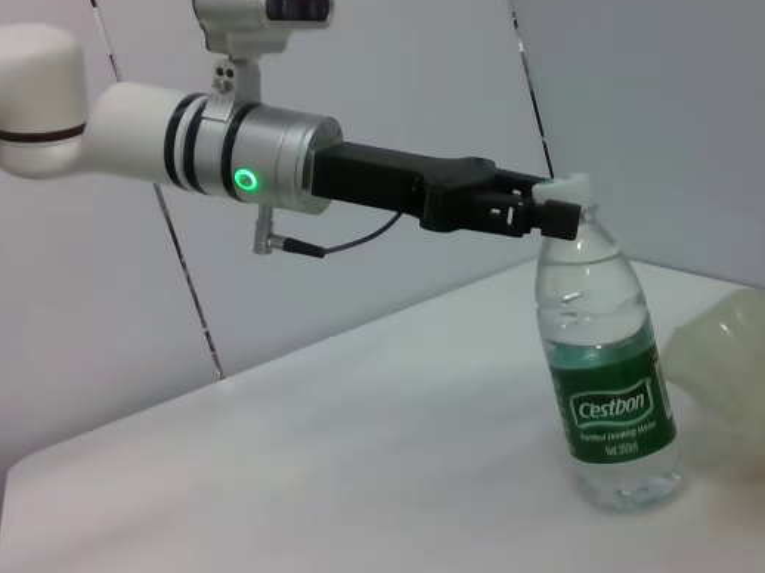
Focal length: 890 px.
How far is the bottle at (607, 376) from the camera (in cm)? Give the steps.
Physical size ≈ 17.1 cm
Endpoints: (558, 180), (640, 506)
Size in pixels = √((640 - 558)² + (506 - 180)²) = 336 px
Distance from the camera = focal length × physical size / size in pixels = 890 × 17.1 / 336 = 45.3 cm
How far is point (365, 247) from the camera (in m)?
0.93
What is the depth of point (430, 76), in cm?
93.5
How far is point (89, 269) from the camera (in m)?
0.82
